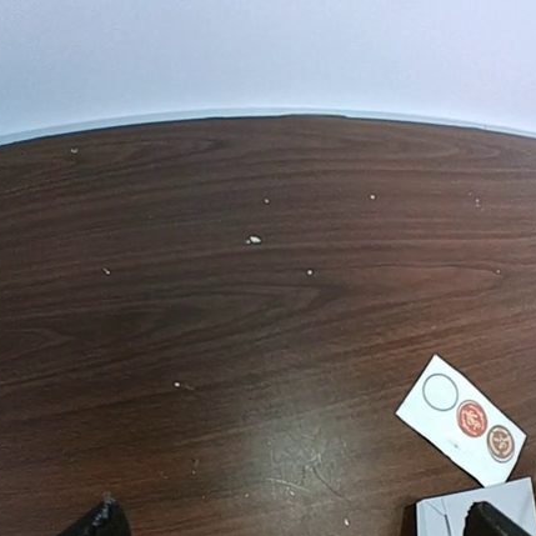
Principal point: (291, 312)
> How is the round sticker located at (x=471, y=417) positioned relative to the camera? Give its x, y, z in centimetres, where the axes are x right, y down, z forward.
14.8, 8.7, 31.9
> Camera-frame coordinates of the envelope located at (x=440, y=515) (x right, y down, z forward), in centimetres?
11.2, 15.2, 27.8
